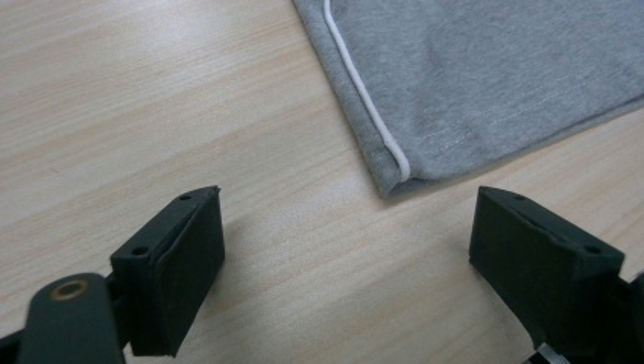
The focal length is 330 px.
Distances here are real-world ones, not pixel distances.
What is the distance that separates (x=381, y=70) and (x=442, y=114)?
32 mm

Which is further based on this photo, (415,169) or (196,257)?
(415,169)

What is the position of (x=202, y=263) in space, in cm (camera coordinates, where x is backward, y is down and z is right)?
(-7.7, 1.9, -2.8)

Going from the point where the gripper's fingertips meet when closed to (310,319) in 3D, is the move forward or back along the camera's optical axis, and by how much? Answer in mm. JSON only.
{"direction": "back", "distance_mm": 18}

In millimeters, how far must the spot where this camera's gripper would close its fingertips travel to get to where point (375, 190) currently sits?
10

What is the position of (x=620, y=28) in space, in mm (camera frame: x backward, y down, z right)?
(-150, -71, 136)

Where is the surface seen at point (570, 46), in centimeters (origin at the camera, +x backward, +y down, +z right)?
(-14.5, -6.1, 11.0)

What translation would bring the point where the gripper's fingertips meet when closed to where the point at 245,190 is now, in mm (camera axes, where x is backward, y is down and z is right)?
(0, -5, -36)

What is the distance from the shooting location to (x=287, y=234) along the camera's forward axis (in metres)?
0.107

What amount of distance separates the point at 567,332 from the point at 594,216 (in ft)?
0.218

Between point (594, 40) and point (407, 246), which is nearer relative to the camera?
point (407, 246)

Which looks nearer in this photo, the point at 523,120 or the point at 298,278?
the point at 298,278

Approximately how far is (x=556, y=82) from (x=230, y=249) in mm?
145

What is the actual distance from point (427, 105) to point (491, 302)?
7.4cm

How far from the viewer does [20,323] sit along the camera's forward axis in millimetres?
93

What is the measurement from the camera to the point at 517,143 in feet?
0.400

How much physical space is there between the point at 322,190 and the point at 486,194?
5.2cm

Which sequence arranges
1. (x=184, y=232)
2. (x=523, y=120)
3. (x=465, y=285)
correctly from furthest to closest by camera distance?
(x=523, y=120) > (x=465, y=285) > (x=184, y=232)

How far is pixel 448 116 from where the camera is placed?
0.419ft

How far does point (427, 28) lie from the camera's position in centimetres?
15.0

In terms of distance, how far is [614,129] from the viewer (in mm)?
125

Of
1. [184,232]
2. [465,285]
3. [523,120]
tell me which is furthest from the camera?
[523,120]

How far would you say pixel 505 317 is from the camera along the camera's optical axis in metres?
0.096

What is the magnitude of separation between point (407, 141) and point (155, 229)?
0.295 feet

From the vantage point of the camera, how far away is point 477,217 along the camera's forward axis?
0.284ft

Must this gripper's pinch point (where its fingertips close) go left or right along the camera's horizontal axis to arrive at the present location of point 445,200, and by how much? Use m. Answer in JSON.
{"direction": "right", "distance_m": 0.032}

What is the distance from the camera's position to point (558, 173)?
11.7cm
